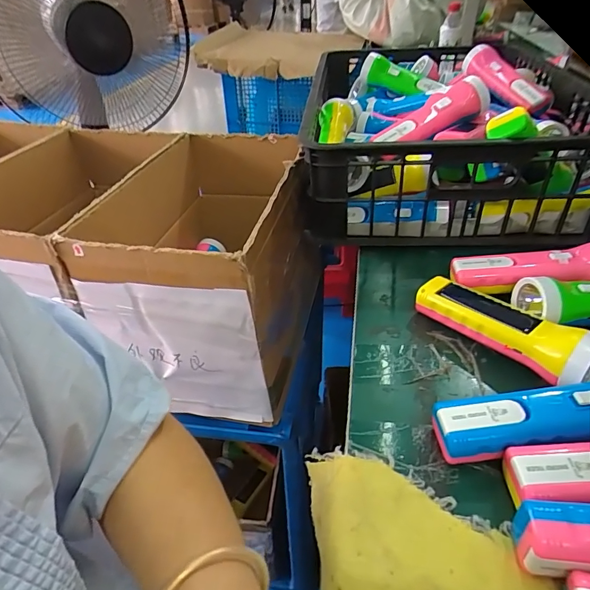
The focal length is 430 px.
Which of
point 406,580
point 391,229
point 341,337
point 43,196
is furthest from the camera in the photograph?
point 341,337

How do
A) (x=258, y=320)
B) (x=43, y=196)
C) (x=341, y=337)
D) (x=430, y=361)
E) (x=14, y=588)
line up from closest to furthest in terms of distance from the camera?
1. (x=14, y=588)
2. (x=430, y=361)
3. (x=258, y=320)
4. (x=43, y=196)
5. (x=341, y=337)

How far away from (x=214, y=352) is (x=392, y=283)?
216 mm

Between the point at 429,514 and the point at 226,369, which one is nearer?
the point at 429,514

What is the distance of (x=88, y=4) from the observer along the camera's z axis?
0.781 meters

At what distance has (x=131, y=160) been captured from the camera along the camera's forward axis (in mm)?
741

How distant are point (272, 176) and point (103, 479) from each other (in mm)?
561

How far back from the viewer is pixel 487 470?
1.009ft

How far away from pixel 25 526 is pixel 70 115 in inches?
37.41

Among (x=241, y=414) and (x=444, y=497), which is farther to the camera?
(x=241, y=414)

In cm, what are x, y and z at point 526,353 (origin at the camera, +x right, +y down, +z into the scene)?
(19.2, 4.9, 35.2)

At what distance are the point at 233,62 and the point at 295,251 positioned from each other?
993 mm

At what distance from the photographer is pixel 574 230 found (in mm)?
503

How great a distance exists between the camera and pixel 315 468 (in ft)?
1.159

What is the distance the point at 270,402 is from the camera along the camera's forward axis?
1.716ft

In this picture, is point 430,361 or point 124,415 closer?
point 124,415

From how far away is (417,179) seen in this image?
1.768 ft

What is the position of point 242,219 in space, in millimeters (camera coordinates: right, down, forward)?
(-97, -139, 781)

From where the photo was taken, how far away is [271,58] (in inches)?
49.86

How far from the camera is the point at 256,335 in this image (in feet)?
1.488

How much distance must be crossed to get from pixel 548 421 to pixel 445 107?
412 mm

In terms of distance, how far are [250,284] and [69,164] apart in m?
0.563

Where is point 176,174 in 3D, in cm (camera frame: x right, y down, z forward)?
(-20.5, -20.9, 73.7)
